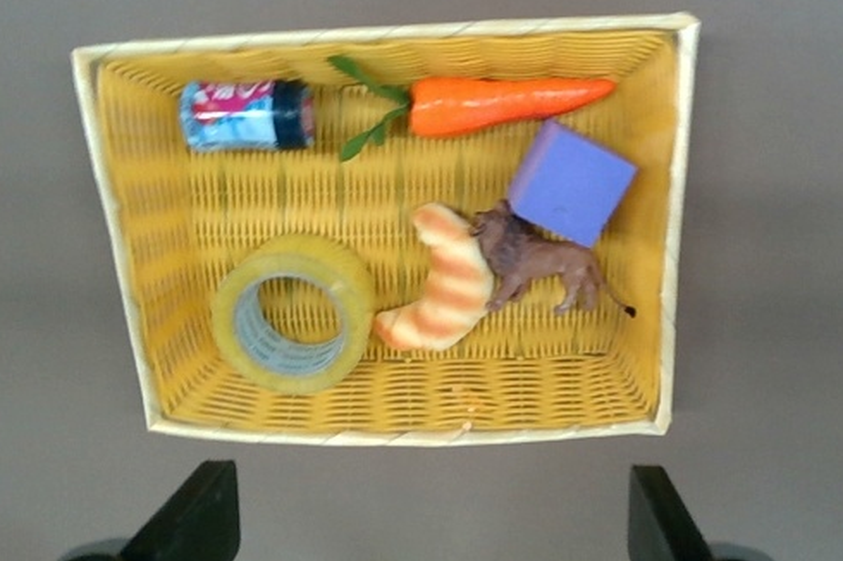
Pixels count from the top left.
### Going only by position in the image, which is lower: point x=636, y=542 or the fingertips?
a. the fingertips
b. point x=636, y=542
b

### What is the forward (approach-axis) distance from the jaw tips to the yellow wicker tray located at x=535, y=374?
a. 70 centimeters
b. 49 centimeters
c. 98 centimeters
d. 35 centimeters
d

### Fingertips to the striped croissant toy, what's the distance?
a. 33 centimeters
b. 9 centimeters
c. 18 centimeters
a

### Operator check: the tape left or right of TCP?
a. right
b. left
b

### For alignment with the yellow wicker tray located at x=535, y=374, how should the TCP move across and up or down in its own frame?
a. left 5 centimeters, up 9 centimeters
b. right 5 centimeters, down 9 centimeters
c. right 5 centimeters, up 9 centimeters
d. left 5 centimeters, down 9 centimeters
b

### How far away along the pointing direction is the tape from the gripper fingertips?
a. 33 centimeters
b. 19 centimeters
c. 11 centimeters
a

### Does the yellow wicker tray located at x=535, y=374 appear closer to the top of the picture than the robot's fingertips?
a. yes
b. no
a

